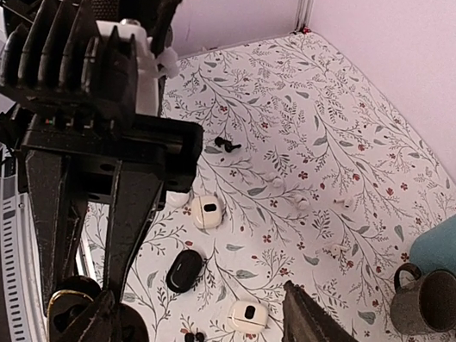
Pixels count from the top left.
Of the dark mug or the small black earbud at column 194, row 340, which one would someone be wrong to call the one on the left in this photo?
the dark mug
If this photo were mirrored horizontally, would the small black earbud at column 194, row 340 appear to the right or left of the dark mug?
right
